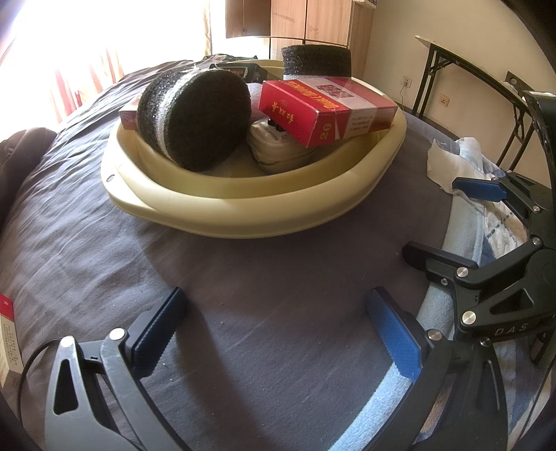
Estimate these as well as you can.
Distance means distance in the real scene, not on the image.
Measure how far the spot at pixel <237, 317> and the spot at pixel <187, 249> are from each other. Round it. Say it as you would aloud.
five centimetres
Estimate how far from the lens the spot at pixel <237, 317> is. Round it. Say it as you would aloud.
ten centimetres
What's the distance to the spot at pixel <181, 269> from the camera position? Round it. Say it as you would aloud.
eleven centimetres
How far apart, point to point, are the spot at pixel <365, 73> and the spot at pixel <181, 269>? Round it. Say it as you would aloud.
two hundred five centimetres
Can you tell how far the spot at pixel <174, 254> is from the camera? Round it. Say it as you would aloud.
twelve centimetres
